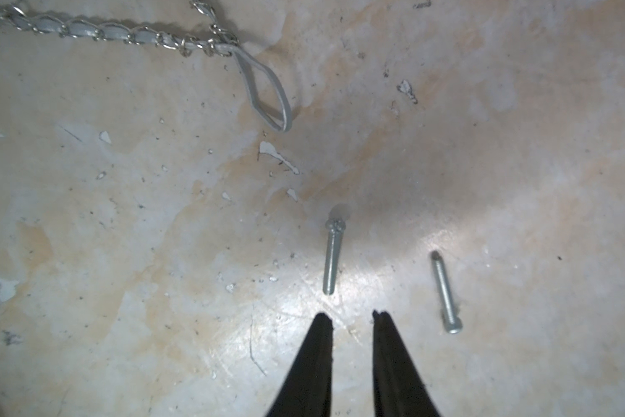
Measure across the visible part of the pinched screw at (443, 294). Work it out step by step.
Real span ≈ 4.0 cm
Endpoints: (431, 252), (455, 332)
Apparent span = √((455 − 431)² + (332 − 252)²) = 84 px
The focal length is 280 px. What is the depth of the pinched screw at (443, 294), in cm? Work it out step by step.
Depth = focal length × real span ÷ apparent span = 280 × 4.0 ÷ 84 = 13.3 cm
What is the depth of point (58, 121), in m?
0.12
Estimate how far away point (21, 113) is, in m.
0.12
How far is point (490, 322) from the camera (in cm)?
13.9
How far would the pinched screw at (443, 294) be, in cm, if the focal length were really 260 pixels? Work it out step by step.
Depth = focal length × real span ÷ apparent span = 260 × 4.0 ÷ 84 = 12.4 cm
